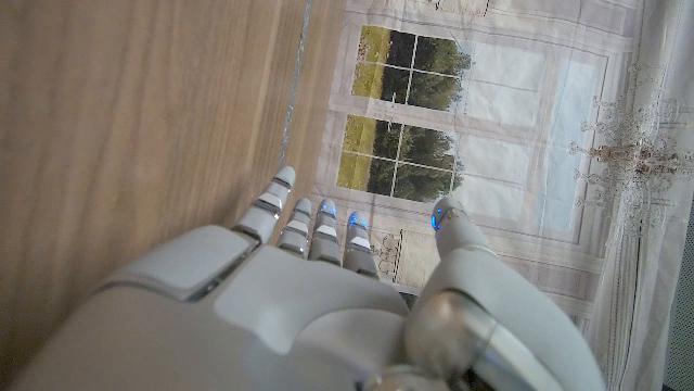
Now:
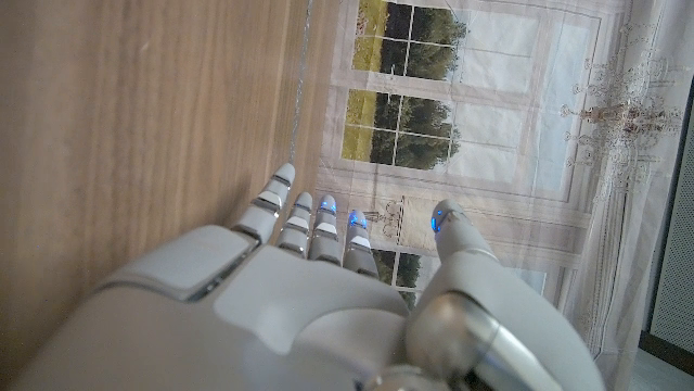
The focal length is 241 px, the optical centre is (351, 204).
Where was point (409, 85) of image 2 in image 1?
[410, 114]
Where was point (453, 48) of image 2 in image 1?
[457, 78]
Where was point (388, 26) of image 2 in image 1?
[391, 54]
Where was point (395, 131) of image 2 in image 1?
[394, 161]
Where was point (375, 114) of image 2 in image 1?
[374, 142]
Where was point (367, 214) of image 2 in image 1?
hidden
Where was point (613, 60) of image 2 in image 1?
[622, 99]
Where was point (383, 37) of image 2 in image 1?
[385, 64]
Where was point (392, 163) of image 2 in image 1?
[390, 194]
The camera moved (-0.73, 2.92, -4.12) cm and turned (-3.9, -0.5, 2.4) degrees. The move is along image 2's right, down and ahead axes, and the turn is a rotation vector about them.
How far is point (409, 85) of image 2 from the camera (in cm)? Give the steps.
Match in image 1: (410, 114)
Lens distortion: small, but non-square pixels can throw off triangulation
Depth ≈ 56.5 cm
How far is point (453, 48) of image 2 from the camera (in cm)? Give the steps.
Match in image 1: (457, 78)
Lens distortion: small, but non-square pixels can throw off triangulation
Depth ≈ 55.7 cm
